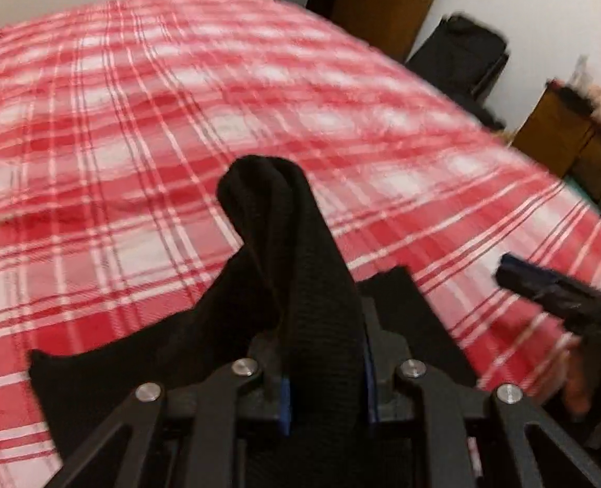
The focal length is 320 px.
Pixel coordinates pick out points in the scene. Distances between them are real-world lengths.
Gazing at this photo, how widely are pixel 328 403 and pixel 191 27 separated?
0.87 meters

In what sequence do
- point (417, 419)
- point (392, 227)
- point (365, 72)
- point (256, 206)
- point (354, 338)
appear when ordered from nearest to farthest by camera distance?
1. point (417, 419)
2. point (354, 338)
3. point (256, 206)
4. point (392, 227)
5. point (365, 72)

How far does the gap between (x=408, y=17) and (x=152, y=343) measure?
2622mm

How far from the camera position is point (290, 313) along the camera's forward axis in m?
0.09

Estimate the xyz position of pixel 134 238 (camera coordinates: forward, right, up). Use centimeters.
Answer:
(25.9, -14.8, 0.3)

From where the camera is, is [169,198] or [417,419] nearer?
[417,419]

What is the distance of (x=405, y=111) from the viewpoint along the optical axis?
1.900 ft

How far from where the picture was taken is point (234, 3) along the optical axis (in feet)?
3.00

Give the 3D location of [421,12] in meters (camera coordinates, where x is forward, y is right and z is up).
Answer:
(1.803, 0.867, 1.727)

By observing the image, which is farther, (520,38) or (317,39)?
(520,38)

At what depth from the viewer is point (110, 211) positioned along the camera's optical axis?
0.27 meters

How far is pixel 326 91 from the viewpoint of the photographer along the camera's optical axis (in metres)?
0.54

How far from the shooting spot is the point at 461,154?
0.49m

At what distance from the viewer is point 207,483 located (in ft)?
0.15

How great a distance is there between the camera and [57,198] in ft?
0.83

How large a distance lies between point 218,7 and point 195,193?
0.95 m

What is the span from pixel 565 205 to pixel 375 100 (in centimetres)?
41.6

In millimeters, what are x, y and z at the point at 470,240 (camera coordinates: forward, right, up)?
(338, 199, 2)

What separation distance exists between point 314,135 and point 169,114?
20.5cm

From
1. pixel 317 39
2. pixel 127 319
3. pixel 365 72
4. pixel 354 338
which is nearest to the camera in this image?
pixel 354 338

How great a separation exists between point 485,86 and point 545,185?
1.68 meters

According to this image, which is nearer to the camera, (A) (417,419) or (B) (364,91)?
(A) (417,419)

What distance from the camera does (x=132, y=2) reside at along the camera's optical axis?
79.4 cm
